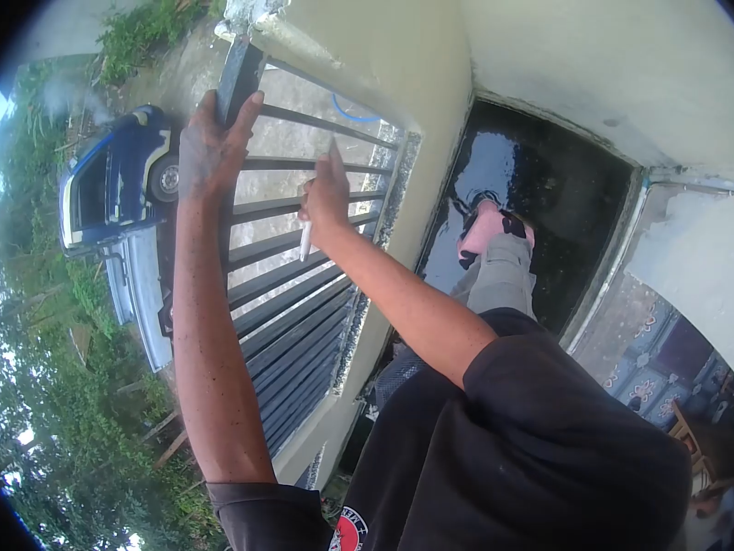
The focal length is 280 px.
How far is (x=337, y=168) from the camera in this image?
385 mm

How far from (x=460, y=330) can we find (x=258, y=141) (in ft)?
9.478

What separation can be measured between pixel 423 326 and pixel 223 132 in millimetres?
303

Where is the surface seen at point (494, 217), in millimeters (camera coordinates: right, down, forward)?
(540, -251, 1101)

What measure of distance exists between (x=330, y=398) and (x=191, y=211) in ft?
3.561

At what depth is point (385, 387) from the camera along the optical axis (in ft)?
1.393

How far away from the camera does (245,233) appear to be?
9.799 ft

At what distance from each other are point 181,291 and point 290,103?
2668 millimetres

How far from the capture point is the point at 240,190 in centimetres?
285.5

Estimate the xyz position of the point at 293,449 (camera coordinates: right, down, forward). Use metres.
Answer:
(-0.285, 0.644, 0.884)

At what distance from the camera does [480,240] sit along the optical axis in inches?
45.29

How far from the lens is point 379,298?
0.344 metres

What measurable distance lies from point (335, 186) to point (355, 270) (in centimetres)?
11.8

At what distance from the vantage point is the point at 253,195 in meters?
2.720

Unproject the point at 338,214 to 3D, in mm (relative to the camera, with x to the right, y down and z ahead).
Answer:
(-36, -78, 355)

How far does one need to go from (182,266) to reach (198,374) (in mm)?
95

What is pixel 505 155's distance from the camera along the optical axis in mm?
1221

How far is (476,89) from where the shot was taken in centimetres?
105.3
